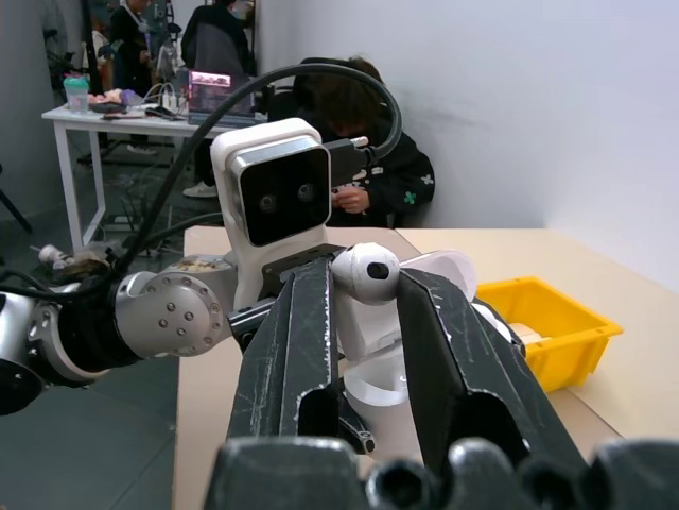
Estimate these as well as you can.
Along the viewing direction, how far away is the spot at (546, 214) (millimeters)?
929
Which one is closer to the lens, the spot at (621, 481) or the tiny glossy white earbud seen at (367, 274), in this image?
spot at (621, 481)
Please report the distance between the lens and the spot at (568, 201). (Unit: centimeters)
87.3
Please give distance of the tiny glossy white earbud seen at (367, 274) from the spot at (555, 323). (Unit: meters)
0.467
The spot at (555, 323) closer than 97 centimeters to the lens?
yes
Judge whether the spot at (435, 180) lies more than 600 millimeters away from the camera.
yes
